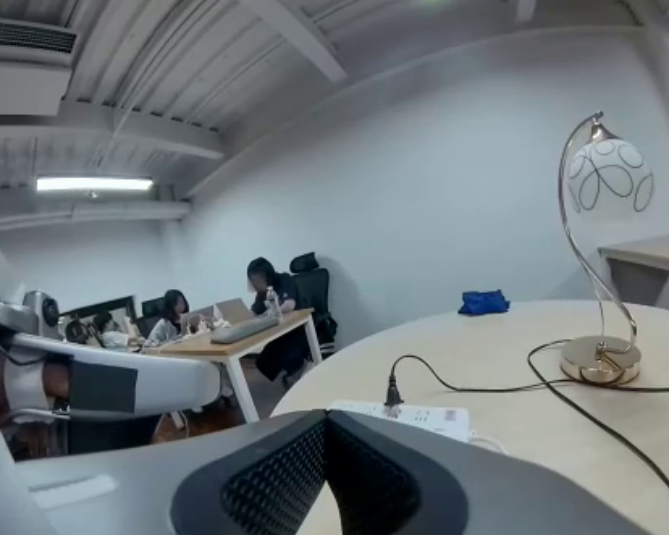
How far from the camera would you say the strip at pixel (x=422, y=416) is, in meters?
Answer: 0.284 m
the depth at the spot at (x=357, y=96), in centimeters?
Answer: 196.4 cm
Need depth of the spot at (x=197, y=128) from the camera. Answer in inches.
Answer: 91.4 in
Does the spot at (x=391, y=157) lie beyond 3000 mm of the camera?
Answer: No
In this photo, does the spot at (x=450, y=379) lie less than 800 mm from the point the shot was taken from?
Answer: Yes
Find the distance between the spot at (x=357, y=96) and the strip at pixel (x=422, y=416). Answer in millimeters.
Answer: 2413 mm
